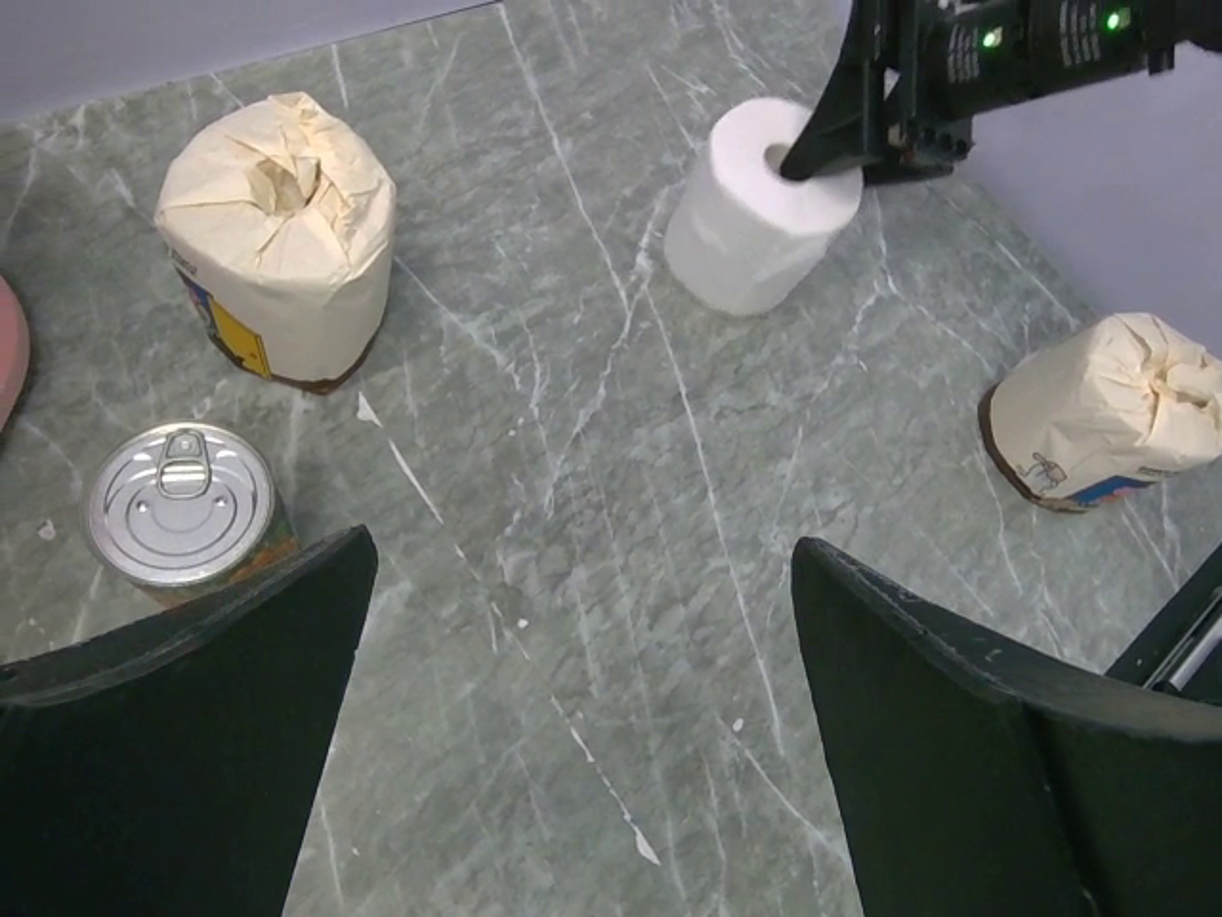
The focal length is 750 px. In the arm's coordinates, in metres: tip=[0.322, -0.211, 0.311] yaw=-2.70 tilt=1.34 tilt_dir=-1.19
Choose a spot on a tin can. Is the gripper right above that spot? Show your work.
Tin can: at (184, 511)
Where the gripper would land: (461, 721)
Gap right in the image ~ -0.131 m
Gap up in the image ~ 0.066 m
Image right, in the arm's axes = (cos(yaw), sin(yaw)) = (cos(-2.70), sin(-2.70)) = (-0.904, -0.427)
Image up, in the arm's axes = (-sin(yaw), cos(yaw)) = (0.427, -0.904)
Move = gap right * image right + gap up * image up = -0.131 * (-0.904, -0.427) + 0.066 * (0.427, -0.904) = (0.147, -0.004) m
Goal = tip + move = (0.322, -0.211) + (0.147, -0.004) = (0.469, -0.215) m
Distance to move = sqrt(0.147**2 + (-0.004)**2) = 0.147 m
Lined up (within 0.02 m)? 0.147 >= 0.02, so no
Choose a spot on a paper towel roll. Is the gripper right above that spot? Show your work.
Paper towel roll: at (749, 230)
Where the gripper would land: (461, 721)
Gap right in the image ~ 0.150 m
Gap up in the image ~ 0.300 m
Image right, in the arm's axes = (cos(yaw), sin(yaw)) = (cos(-2.70), sin(-2.70)) = (-0.904, -0.427)
Image up, in the arm's axes = (-sin(yaw), cos(yaw)) = (0.427, -0.904)
Move = gap right * image right + gap up * image up = 0.150 * (-0.904, -0.427) + 0.300 * (0.427, -0.904) = (-0.008, -0.335) m
Goal = tip + move = (0.322, -0.211) + (-0.008, -0.335) = (0.314, -0.546) m
Distance to move = sqrt((-0.008)**2 + (-0.335)**2) = 0.335 m
Lined up (within 0.02 m)? 0.335 >= 0.02, so no
